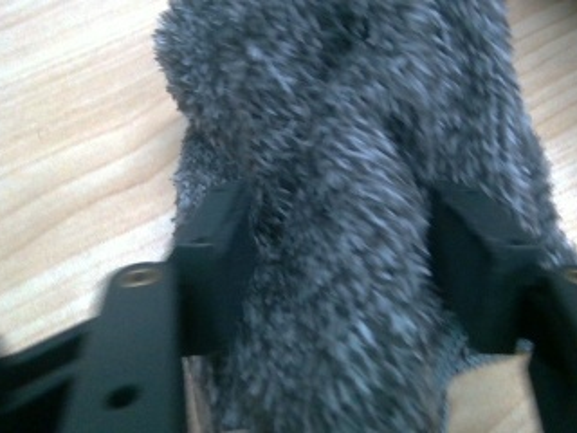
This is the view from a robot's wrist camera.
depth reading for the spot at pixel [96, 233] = 5.6 inches
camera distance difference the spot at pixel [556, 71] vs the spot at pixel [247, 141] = 1.5 inches
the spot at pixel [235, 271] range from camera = 3.4 inches
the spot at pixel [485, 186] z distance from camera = 3.8 inches
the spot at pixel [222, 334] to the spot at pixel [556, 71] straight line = 6.0 inches
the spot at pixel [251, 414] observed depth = 3.4 inches
